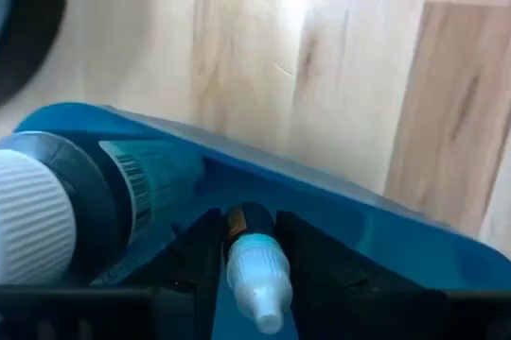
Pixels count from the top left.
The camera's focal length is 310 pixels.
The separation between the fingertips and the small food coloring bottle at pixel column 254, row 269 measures 4 cm.
